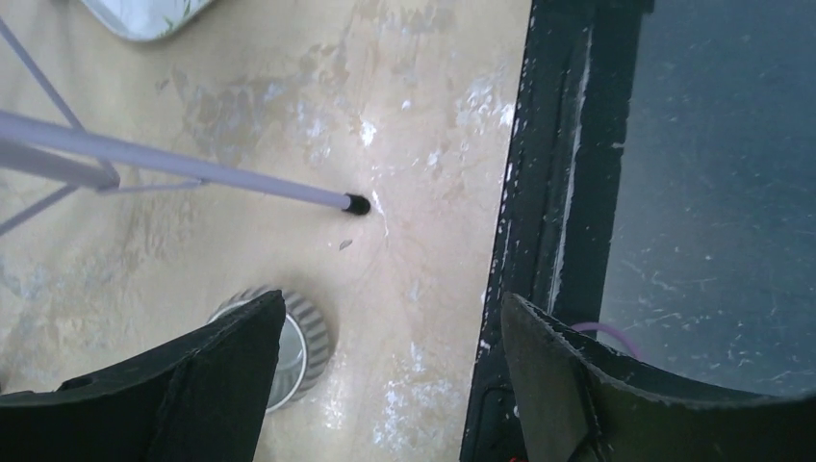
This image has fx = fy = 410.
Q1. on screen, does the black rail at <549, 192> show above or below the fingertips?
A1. Above

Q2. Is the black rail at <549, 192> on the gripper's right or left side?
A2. Right

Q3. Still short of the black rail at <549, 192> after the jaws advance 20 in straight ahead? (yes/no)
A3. No

